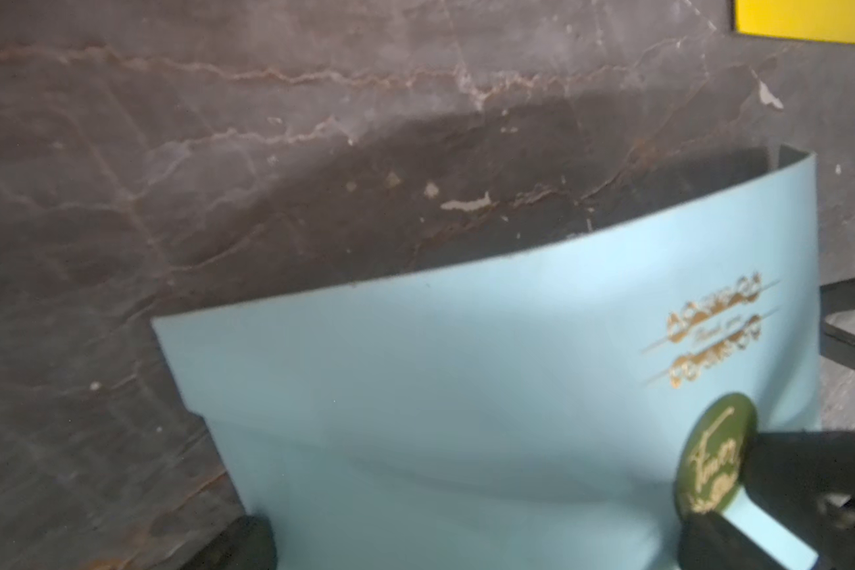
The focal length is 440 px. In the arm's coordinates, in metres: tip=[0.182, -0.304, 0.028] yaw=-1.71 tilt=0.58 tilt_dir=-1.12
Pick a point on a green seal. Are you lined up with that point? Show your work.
Green seal: pixel (709, 474)
Going straight down, the gripper lands at: (433, 477)
Error right in the image ≈ 0.051 m
Error up in the image ≈ 0.007 m
Image right, in the arm's axes = (cos(yaw), sin(yaw)) = (cos(-1.71), sin(-1.71)) = (-0.139, -0.990)
Image up, in the arm's axes = (-sin(yaw), cos(yaw)) = (0.990, -0.139)
Move = error right * image right + error up * image up = 0.051 * (-0.139, -0.990) + 0.007 * (0.990, -0.139) = (0.000, -0.051) m
Target = tip + move = (0.182, -0.304) + (0.000, -0.051) = (0.182, -0.355) m
Length of the move = sqrt(0.000^2 + (-0.051)^2) = 0.051 m
Lined up (within 0.02 m)? 0.051 >= 0.02, so no
